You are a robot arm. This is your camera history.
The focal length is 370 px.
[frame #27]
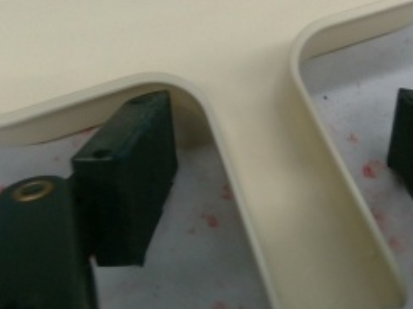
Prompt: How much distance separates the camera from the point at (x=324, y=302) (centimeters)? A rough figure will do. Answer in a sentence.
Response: The point at (x=324, y=302) is at a depth of 8 cm.

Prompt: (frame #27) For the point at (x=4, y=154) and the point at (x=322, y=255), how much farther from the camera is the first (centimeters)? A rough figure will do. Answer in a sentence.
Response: Behind the point at (x=322, y=255), at a greater camera distance, sits the point at (x=4, y=154), by 3 cm.

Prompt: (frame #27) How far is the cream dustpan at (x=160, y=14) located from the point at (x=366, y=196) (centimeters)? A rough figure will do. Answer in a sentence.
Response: A string stretched from the cream dustpan at (x=160, y=14) to the point at (x=366, y=196) would measure 9 cm.

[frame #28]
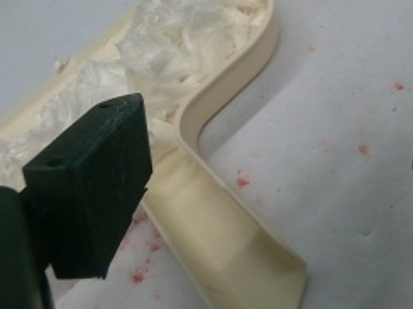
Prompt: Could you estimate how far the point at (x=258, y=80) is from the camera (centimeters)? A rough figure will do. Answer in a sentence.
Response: From where the picture was taken, the point at (x=258, y=80) is about 16 cm away.

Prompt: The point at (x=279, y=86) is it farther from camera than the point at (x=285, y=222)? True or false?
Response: True

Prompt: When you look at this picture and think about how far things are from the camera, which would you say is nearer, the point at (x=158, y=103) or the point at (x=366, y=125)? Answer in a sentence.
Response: Between the point at (x=366, y=125) and the point at (x=158, y=103), the nearer to the camera turns out to be the point at (x=366, y=125).

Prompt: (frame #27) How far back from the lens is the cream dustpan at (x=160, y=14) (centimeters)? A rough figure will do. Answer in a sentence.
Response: The photo places the cream dustpan at (x=160, y=14) at a depth of 12 cm.

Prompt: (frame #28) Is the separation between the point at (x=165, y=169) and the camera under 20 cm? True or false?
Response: True

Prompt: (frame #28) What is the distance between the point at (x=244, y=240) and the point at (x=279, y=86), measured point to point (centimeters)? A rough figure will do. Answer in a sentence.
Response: The vector from the point at (x=244, y=240) to the point at (x=279, y=86) has a length of 6 cm.

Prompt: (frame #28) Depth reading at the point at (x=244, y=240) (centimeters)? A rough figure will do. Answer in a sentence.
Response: The distance between the lens and the point at (x=244, y=240) is 13 cm.

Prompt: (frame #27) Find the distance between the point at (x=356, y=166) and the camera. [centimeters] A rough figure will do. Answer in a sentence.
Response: Along the camera's viewing axis, the point at (x=356, y=166) is 10 cm out.

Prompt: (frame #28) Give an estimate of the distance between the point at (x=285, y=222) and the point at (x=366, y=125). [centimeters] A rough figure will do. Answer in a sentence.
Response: The actual distance between the point at (x=285, y=222) and the point at (x=366, y=125) is close to 5 cm.

